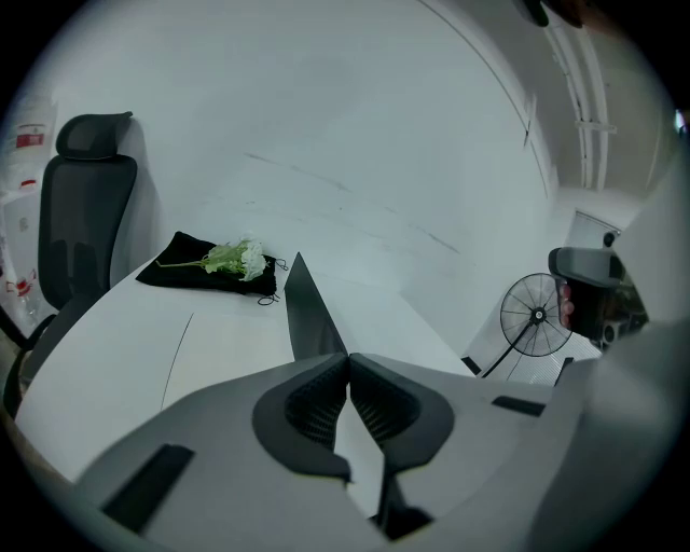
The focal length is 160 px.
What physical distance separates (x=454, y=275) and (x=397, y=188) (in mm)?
638

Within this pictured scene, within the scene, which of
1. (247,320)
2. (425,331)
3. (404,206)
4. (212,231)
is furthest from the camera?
(404,206)

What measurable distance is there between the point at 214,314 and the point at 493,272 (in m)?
1.581

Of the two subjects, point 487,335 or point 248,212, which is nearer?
point 248,212

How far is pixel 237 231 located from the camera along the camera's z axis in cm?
44.3

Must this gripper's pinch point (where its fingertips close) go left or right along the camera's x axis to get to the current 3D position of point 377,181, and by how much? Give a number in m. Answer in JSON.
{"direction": "right", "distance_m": 0.100}

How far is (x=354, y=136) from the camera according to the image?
0.415m

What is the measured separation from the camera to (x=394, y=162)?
485mm

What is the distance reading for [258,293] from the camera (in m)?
0.351

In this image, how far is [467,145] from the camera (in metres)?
0.508

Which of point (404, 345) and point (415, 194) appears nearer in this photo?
point (404, 345)

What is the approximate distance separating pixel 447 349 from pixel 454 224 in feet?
1.876

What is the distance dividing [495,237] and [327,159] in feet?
3.697

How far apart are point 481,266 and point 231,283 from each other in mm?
1318

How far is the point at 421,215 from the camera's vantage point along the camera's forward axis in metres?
0.610

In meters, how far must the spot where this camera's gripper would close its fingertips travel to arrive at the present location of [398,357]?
0.309

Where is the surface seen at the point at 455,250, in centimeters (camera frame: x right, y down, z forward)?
(58.0, -12.8, 76.6)

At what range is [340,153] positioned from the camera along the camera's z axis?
43.1 centimetres

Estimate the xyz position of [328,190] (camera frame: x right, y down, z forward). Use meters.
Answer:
(-0.056, -0.265, 0.475)

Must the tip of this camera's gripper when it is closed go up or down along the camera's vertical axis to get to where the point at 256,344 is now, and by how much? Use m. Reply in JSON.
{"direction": "down", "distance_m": 0.065}

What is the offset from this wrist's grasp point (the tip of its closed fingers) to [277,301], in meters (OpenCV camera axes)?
(-0.171, 0.010, 0.257)

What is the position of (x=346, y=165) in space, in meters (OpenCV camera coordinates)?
(0.001, -0.343, 0.453)

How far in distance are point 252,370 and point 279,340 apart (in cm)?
7.8

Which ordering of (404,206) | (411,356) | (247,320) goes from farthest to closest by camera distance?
(404,206)
(411,356)
(247,320)

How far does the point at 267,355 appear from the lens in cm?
23.3

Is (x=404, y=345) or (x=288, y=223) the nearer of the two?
(x=404, y=345)

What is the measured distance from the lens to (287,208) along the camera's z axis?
1.519 ft
